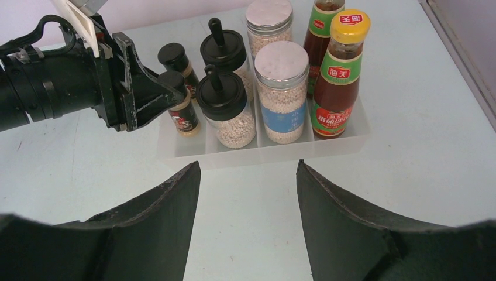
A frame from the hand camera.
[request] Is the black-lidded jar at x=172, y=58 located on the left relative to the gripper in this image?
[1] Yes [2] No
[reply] 1
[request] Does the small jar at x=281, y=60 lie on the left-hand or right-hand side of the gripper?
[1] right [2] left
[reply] 1
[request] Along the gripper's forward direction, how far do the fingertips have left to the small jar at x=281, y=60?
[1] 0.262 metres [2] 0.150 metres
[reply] 2
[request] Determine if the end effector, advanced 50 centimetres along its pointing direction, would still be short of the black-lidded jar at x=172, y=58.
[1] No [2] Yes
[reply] 1
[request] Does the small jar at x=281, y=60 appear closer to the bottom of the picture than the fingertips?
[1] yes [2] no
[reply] 2
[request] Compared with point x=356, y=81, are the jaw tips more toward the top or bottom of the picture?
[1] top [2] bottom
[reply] 2
